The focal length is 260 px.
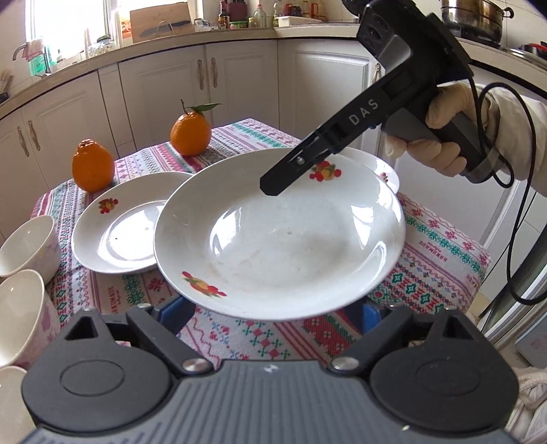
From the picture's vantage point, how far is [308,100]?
41.73 inches

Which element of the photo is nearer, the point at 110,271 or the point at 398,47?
the point at 398,47

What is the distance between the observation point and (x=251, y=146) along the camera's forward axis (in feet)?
1.561

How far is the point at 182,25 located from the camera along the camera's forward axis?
3.400ft

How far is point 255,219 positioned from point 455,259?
23.0 centimetres

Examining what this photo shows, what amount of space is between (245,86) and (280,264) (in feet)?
3.865

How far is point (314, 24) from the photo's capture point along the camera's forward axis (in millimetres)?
746

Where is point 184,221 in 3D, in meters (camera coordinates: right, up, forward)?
(-0.064, 0.006, 0.182)

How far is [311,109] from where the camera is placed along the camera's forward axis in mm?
1071

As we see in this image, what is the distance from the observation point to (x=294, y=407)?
45 mm

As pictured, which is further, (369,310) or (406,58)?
(406,58)

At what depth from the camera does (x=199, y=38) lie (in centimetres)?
80.3

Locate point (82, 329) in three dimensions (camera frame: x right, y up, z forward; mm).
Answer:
(-70, -37, 70)

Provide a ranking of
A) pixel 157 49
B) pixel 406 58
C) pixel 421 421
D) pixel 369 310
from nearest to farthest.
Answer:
pixel 421 421, pixel 369 310, pixel 406 58, pixel 157 49

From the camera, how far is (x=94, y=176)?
1.136 feet

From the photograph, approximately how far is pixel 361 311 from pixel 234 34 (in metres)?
1.189

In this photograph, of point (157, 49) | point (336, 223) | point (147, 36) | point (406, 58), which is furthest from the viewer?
point (147, 36)

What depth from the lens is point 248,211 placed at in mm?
205

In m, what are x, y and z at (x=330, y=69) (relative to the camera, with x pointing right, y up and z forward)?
(0.241, 0.645, 0.861)

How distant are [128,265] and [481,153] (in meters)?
0.360

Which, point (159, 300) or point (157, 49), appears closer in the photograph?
point (159, 300)

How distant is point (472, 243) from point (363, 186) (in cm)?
20.0

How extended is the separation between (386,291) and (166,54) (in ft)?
3.667
